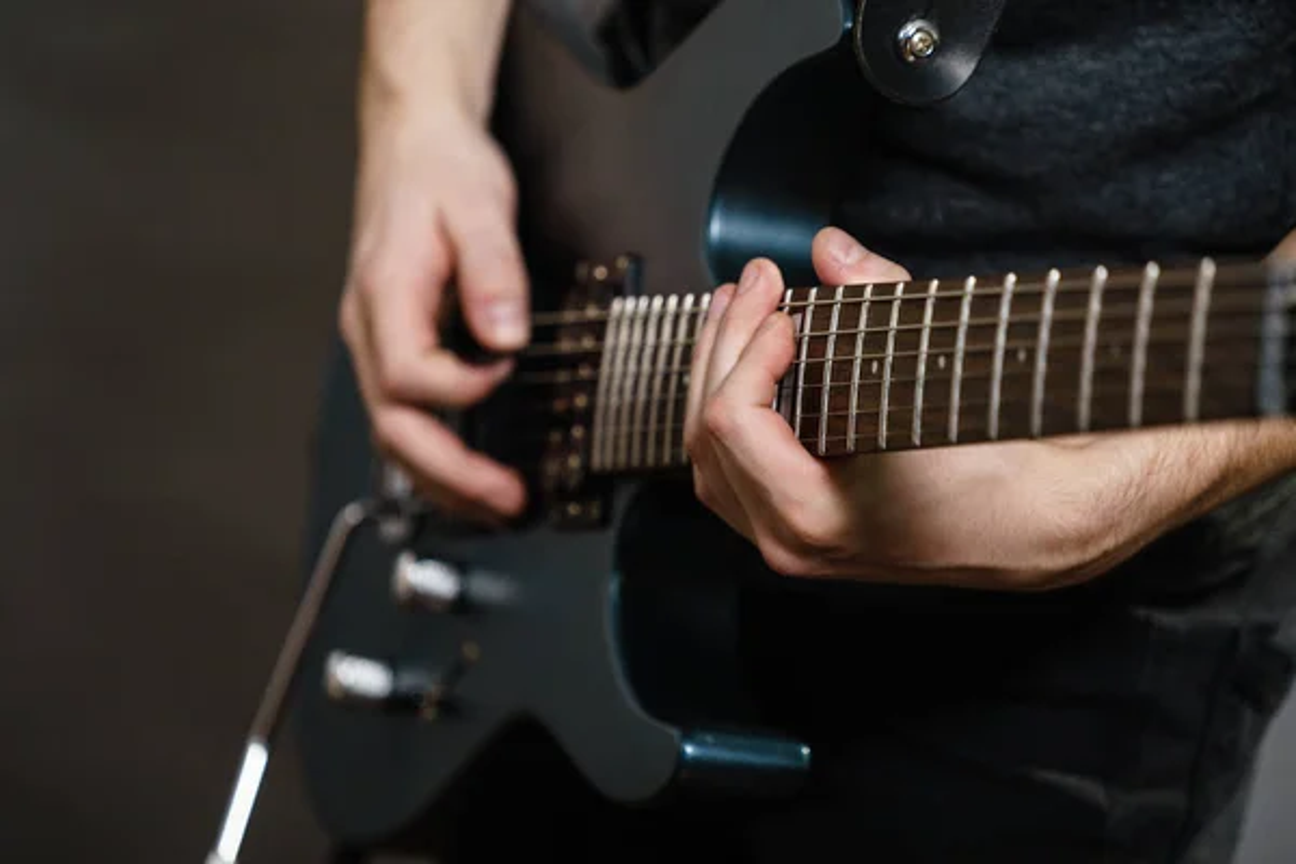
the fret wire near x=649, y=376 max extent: 55 millimeters
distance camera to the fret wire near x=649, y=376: 828 millimeters
